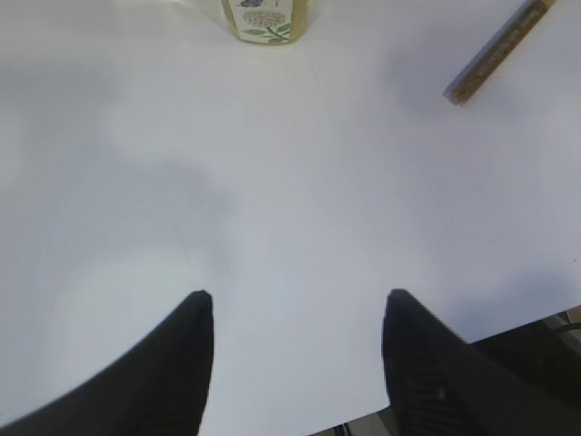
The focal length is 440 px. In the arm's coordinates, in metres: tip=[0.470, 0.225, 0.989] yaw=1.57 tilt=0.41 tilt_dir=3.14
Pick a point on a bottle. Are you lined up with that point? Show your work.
Bottle: at (266, 18)
Going straight down, the gripper lands at: (293, 257)
Error right in the picture ≈ -0.020 m
Error up in the picture ≈ 0.159 m
Picture right, in the arm's axes = (cos(yaw), sin(yaw)) = (cos(1.57), sin(1.57)) = (0.001, 1.000)
Picture up, in the arm's axes = (-sin(yaw), cos(yaw)) = (-1.000, 0.001)
Move = error right × picture right + error up × picture up = -0.020 × (0.001, 1.000) + 0.159 × (-1.000, 0.001) = (-0.159, -0.020) m
New position = tip + move = (0.470, 0.225) + (-0.159, -0.020) = (0.311, 0.205) m
Distance to move = √((-0.159)² + (-0.020)²) = 0.160 m
Lined up (within 0.02 m)? 0.160 ≥ 0.02, so no
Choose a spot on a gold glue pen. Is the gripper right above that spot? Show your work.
Gold glue pen: at (499, 50)
Going straight down, the gripper lands at: (293, 257)
Error right in the picture ≈ 0.150 m
Error up in the picture ≈ 0.156 m
Picture right, in the arm's axes = (cos(yaw), sin(yaw)) = (cos(1.57), sin(1.57)) = (0.001, 1.000)
Picture up, in the arm's axes = (-sin(yaw), cos(yaw)) = (-1.000, 0.001)
Move = error right × picture right + error up × picture up = 0.150 × (0.001, 1.000) + 0.156 × (-1.000, 0.001) = (-0.156, 0.150) m
New position = tip + move = (0.470, 0.225) + (-0.156, 0.150) = (0.314, 0.375) m
Distance to move = √((-0.156)² + 0.150²) = 0.216 m
Lined up (within 0.02 m)? 0.216 ≥ 0.02, so no
